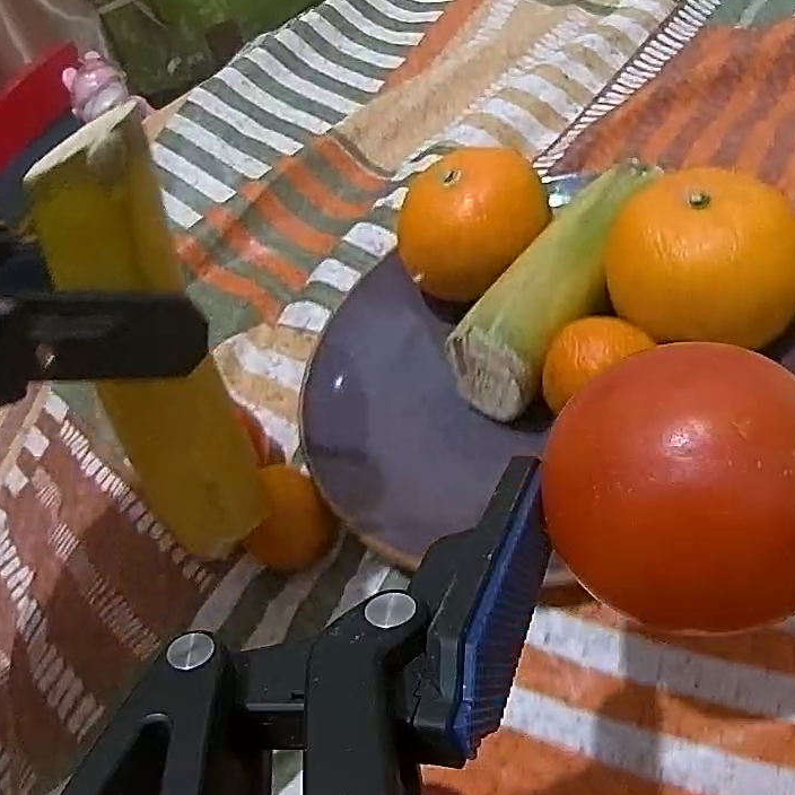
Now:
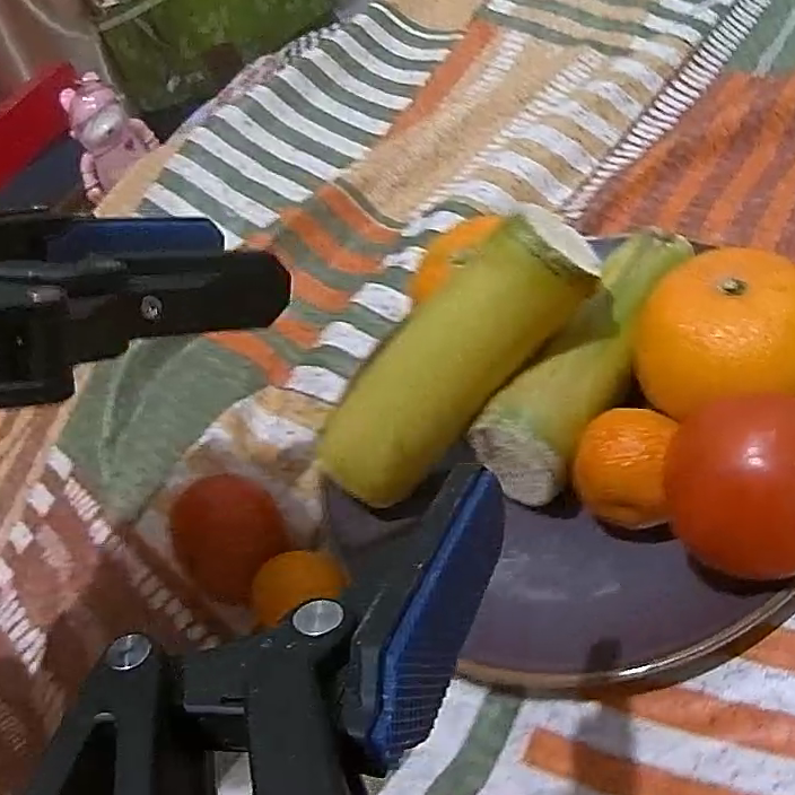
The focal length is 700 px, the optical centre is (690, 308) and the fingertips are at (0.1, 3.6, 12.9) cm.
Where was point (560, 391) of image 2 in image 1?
[533, 300]
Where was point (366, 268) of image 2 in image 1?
[356, 212]
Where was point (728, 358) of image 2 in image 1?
[694, 264]
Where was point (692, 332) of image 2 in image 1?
[660, 242]
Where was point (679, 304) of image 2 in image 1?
[648, 217]
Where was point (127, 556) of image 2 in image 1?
[115, 486]
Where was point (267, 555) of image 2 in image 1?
[251, 474]
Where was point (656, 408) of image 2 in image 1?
[624, 316]
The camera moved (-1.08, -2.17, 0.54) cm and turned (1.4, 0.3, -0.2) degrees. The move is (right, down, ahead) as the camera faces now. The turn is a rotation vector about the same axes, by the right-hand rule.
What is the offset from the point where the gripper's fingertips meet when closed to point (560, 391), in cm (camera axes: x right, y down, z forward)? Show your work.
In image 1: (533, 300)
Lens distortion: small
Corrected for the turn = (533, 300) rotated by (-1.4, -0.3, 0.2) degrees = (529, 317)
Parallax in y = 317 − 391 = -74 px
Pixels from centre = 317 − 308 = 9 px
Depth = (focal length × move down − pixels from centre × move ahead) / parallax = (700 × (-2.17) − 9 × 0.54) / (-74) = (-1519 − 4.86) / (-74) = -1523.86 / (-74) = 20.6 cm
Right of the camera = (x − centre x) × depth / focal length = (560 − 690) × 20.6 / 700 = -3.8 cm
Down from the camera = (y − centre y) × depth / focal length = (391 − 308) × 20.6 / 700 = 2.4 cm
From the fingertips = (right, down, depth) − fingertips = (-3.8, 2.4, 20.6) − (0.1, 3.6, 12.9) = (-3.9, -1.2, 7.7) cm
If I closed now, would that point be between the fingertips? no
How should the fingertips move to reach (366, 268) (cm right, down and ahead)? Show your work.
In image 1: (356, 212)
Lens distortion: too large to triangulate
Depth by eye ≈ 32.4 cm
Right of the camera ≈ -16.2 cm
Down from the camera ≈ -2.0 cm
From the fingertips = (right, down, depth) − fingertips = (-16.2, -2.0, 32.4) − (0.1, 3.6, 12.9) = (-16.3, -5.6, 19.5) cm
If I closed now, would that point be between the fingertips? no
